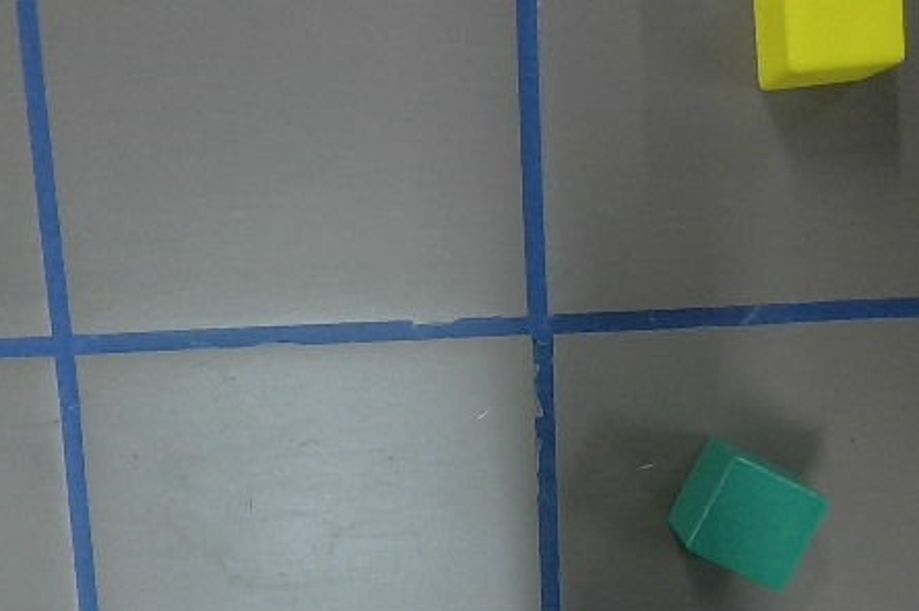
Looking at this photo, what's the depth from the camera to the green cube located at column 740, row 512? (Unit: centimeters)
Approximately 43.7 centimeters
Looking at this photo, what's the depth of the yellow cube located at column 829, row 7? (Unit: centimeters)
Approximately 40.7 centimeters
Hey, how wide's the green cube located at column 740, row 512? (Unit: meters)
Approximately 0.061 meters
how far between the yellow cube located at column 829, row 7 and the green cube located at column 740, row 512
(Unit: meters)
Approximately 0.222 meters
